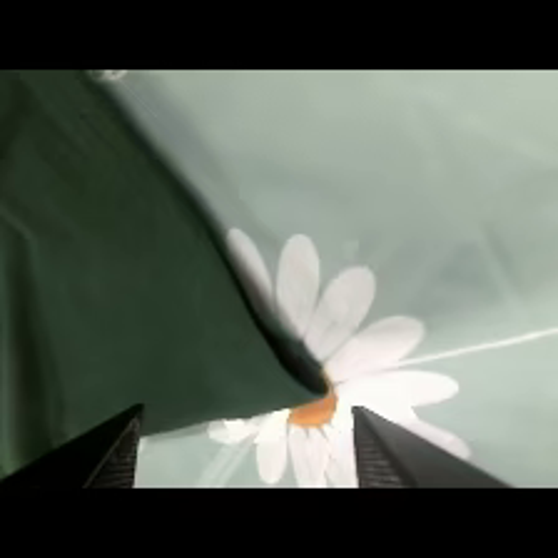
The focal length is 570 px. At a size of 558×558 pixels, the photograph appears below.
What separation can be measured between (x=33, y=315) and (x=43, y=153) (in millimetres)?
89

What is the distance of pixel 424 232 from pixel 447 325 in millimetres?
28

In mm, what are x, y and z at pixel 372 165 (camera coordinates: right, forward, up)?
(33, 144, 37)

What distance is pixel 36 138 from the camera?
19.9cm

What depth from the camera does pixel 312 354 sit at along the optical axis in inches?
7.48

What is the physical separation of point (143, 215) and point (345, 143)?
0.078m

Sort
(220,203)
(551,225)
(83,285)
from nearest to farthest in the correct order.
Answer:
1. (551,225)
2. (220,203)
3. (83,285)

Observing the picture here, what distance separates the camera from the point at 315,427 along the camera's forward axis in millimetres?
210

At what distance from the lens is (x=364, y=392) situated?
187 millimetres

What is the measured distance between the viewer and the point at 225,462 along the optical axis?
0.836 ft

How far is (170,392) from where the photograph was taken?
245 millimetres

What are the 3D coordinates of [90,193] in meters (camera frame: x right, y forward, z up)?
(-0.053, 0.201, 0.042)

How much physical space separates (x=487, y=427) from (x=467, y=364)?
2.3cm

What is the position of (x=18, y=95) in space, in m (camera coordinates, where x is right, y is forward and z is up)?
(-0.074, 0.191, 0.072)

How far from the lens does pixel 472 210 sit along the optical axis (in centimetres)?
13.8

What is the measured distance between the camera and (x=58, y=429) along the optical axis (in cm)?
32.3

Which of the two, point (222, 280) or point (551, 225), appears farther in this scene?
point (222, 280)

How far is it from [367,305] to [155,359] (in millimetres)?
103

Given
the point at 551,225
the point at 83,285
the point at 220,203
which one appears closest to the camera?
the point at 551,225

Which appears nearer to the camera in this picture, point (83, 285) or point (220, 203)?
point (220, 203)

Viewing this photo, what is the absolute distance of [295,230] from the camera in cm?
16.6

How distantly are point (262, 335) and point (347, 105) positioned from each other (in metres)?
0.082
